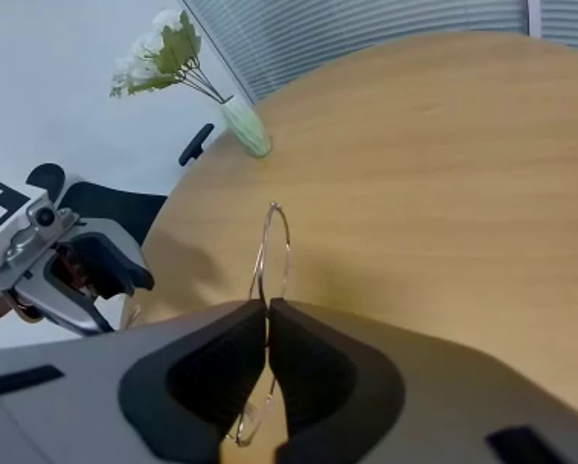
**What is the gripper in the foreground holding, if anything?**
A thin, looped metal object

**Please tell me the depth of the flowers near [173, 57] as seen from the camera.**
223 millimetres

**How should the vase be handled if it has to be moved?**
Grip its body gently, keeping it upright

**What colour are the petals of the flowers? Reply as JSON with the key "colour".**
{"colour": "white"}

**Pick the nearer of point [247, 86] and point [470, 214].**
Point [470, 214]

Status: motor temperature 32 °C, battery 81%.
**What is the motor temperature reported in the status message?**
32 °C

